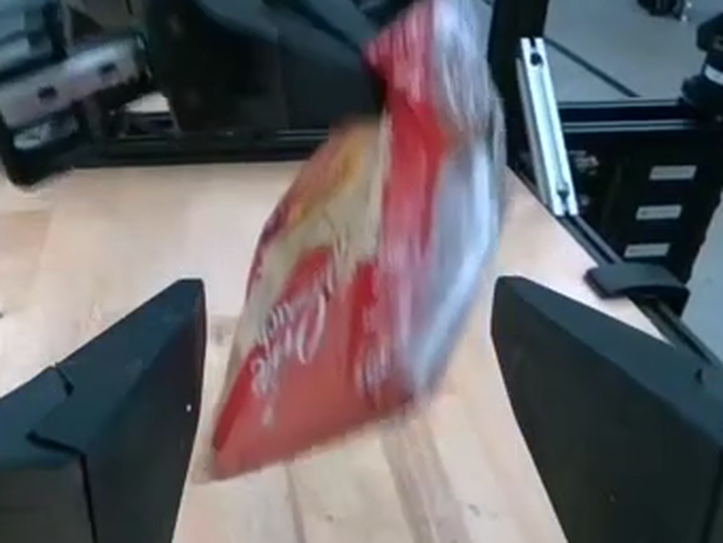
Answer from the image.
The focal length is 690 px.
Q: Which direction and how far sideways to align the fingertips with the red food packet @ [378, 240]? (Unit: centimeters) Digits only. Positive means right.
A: 1.0
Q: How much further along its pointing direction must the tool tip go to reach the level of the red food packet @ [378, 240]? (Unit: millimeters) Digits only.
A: 38
